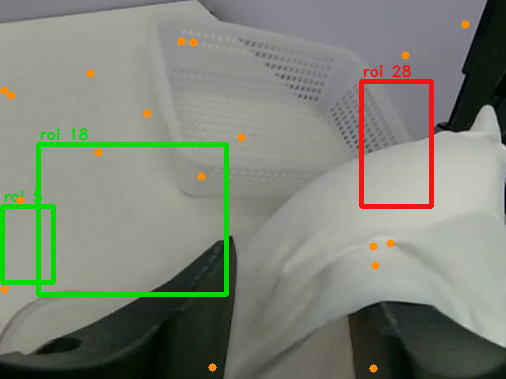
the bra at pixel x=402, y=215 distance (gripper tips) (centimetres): 3
